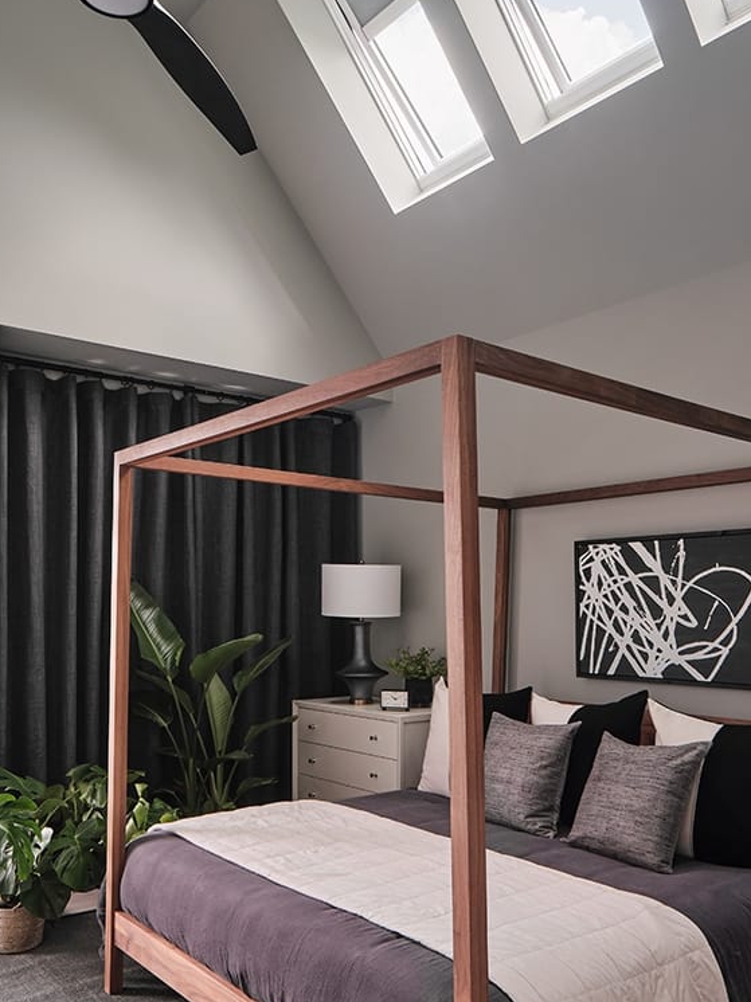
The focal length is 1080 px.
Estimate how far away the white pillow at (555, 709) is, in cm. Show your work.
Edge pixels: (531, 696), (578, 709)
Actual size ≈ 19.0 cm
Size in pixels = √((578 − 531)² + (709 − 696)²) = 49 px
Depth = focal length × actual size ÷ size in pixels = 1080 × 19.0 ÷ 49 = 418.8 cm
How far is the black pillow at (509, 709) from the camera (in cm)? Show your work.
Edge pixels: (485, 693), (485, 737)
Actual size ≈ 17.7 cm
Size in pixels = 737 − 693 = 44 px
Depth = focal length × actual size ÷ size in pixels = 1080 × 17.7 ÷ 44 = 434.5 cm
